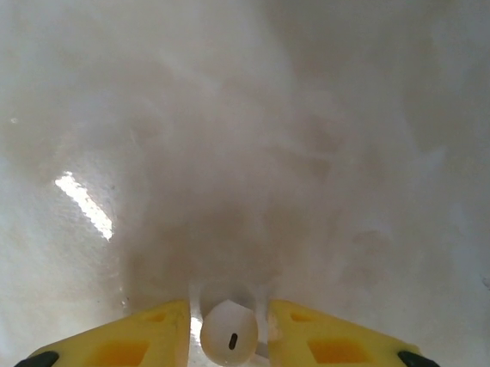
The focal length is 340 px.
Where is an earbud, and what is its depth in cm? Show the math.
Position in the image: (229, 327)
Edge pixels: (229, 301), (229, 365)
Span in pixels = 365 − 301 = 64 px
True span ≈ 1.6 cm
Distance = focal length × true span / span in pixels = 340 × 1.6 / 64 = 8.5 cm
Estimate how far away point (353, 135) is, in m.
0.087
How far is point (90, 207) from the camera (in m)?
0.087
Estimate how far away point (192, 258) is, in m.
0.092
